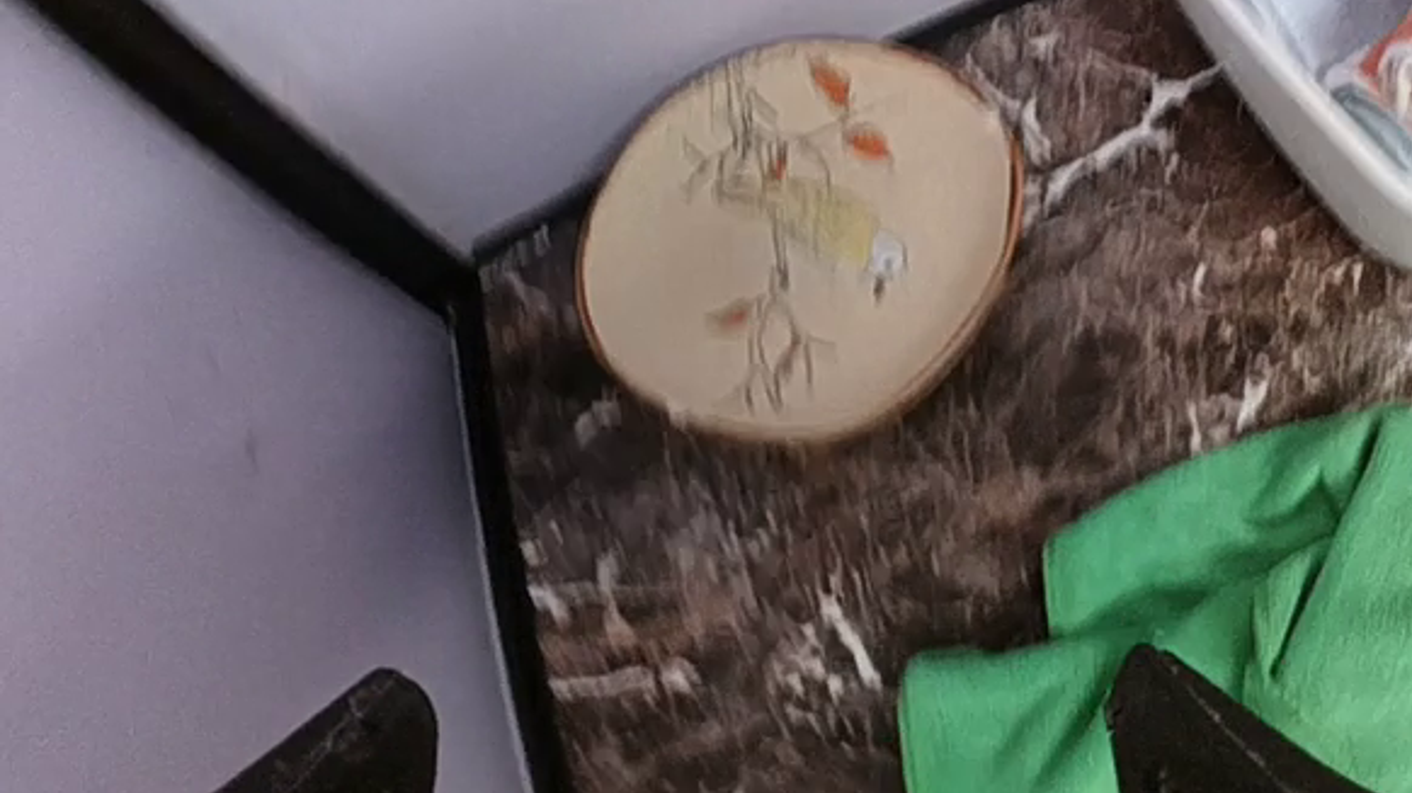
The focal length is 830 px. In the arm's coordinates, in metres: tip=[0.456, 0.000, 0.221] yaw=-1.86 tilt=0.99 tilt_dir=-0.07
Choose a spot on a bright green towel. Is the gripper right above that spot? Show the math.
Bright green towel: at (1350, 580)
Where the gripper would land: (947, 715)
Gap right in the image ≈ 0.134 m
Gap up in the image ≈ 0.021 m
Image right, in the arm's axes = (cos(yaw), sin(yaw)) = (cos(-1.86), sin(-1.86)) = (-0.285, -0.958)
Image up, in the arm's axes = (-sin(yaw), cos(yaw)) = (0.958, -0.285)
Move = gap right * image right + gap up * image up = 0.134 * (-0.285, -0.958) + 0.021 * (0.958, -0.285) = (-0.018, -0.134) m
New position = tip + move = (0.456, 0.000) + (-0.018, -0.134) = (0.438, -0.134) m
Length of the move = sqrt((-0.018)^2 + (-0.134)^2) = 0.135 m
Lined up (within 0.02 m)? 0.135 >= 0.02, so no
